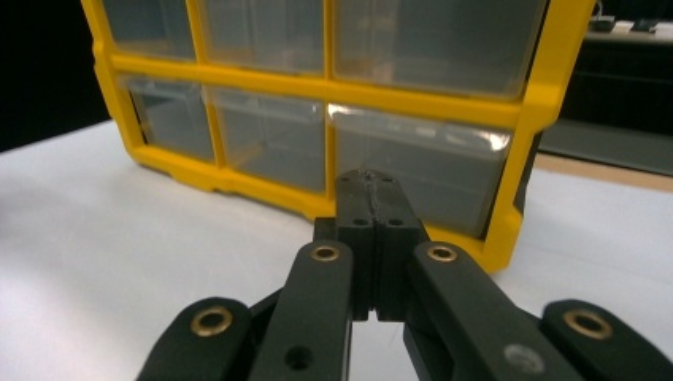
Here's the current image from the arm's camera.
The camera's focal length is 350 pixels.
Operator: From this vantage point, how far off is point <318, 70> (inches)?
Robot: 9.2 in
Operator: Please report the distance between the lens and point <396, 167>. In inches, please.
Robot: 9.4 in
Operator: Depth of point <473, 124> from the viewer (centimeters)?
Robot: 19.5 cm
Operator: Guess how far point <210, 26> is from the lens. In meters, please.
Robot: 0.262 m
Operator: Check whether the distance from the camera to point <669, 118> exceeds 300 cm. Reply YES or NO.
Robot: NO
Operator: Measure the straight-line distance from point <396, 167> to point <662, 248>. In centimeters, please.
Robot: 22.2 cm
